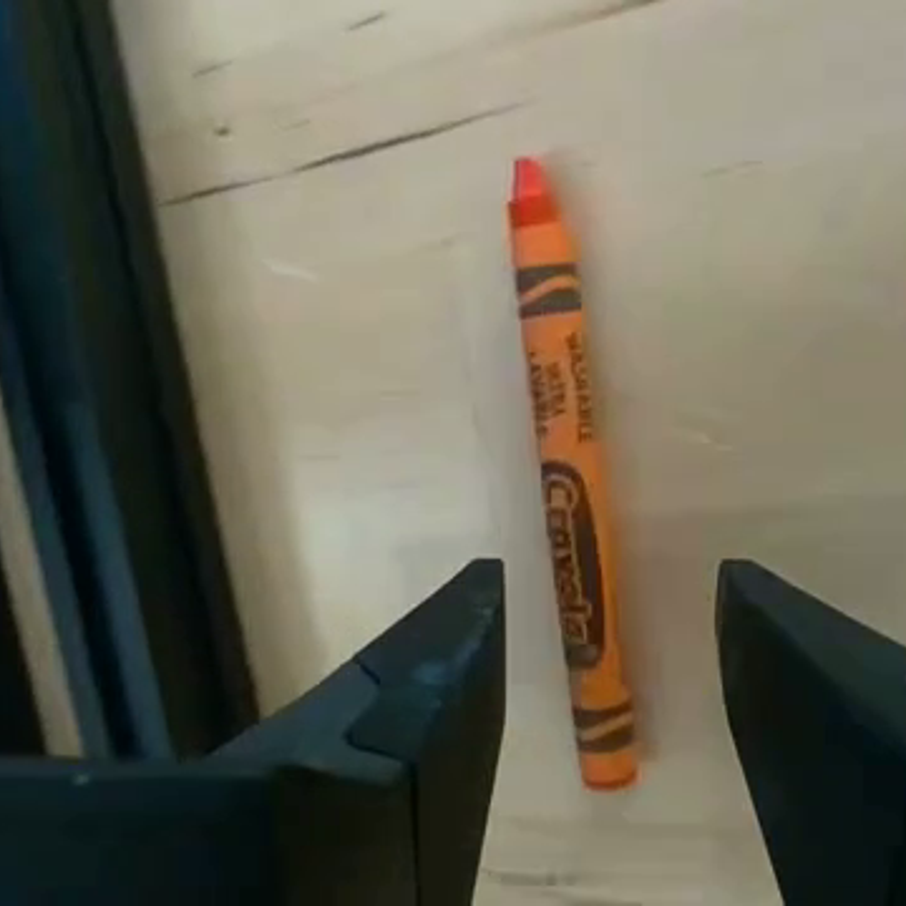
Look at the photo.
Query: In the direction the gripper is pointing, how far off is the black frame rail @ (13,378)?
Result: 2.5 cm.
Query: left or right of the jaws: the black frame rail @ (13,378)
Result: Left.
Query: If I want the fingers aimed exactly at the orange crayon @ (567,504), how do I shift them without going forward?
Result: Left: 0.7 cm, up: 1.3 cm.
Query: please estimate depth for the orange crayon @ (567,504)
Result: 10.8 cm.
